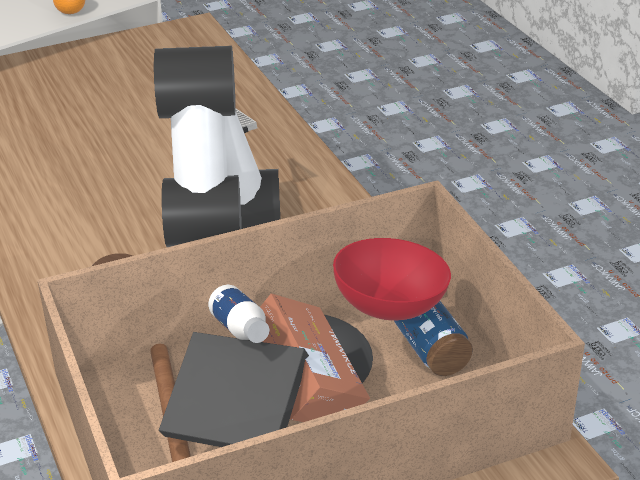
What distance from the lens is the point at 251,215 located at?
6.058 feet

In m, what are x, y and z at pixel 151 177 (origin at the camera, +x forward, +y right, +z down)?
(2.112, -0.297, -0.110)

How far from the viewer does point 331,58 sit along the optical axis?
147.99 inches

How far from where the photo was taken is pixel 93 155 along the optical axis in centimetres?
217.3

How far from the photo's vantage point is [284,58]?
3.764m

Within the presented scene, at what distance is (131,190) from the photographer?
6.823 feet

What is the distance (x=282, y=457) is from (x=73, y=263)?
0.669 metres

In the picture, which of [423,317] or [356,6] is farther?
[356,6]

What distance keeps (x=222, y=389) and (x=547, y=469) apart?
431 millimetres

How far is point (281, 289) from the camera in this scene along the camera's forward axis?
1768 millimetres

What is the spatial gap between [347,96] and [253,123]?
158.5 centimetres

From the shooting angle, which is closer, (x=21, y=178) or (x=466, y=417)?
(x=466, y=417)

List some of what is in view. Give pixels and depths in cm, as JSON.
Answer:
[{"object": "box", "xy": [232, 390], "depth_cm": 152.1}]

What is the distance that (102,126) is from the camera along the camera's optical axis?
7.399 feet

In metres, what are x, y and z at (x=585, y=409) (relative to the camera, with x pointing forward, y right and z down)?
(2.492, 0.552, 0.353)

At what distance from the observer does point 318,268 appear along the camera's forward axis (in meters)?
1.774

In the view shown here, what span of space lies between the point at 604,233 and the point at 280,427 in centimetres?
170.9

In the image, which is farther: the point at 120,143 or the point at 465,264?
the point at 120,143
